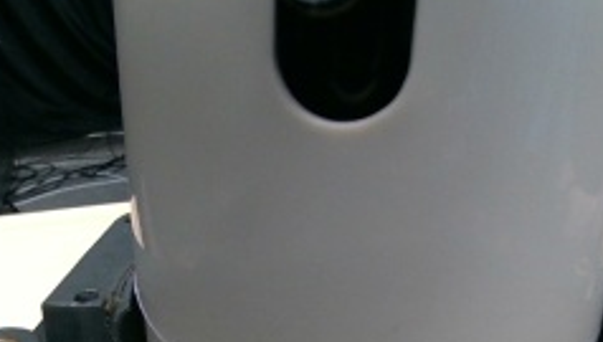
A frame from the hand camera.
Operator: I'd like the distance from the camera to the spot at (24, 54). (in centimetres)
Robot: I'd estimate 208.5 cm.
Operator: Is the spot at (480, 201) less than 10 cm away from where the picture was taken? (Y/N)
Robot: Y
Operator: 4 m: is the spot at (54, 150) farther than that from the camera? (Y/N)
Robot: N
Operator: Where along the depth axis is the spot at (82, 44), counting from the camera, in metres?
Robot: The depth is 2.112 m.
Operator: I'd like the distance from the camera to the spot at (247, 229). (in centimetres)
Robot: 5.7 cm.
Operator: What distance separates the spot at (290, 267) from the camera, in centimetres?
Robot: It's 5.6 cm away.
